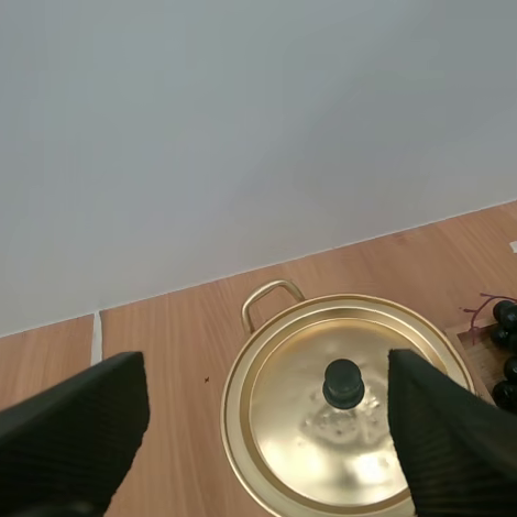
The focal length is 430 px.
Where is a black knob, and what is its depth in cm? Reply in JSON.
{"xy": [342, 387], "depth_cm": 26.9}
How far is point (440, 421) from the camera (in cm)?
7.9
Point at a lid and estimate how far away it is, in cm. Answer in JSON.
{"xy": [306, 435], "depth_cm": 27.5}
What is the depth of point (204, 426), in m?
0.363
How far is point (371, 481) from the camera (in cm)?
25.5
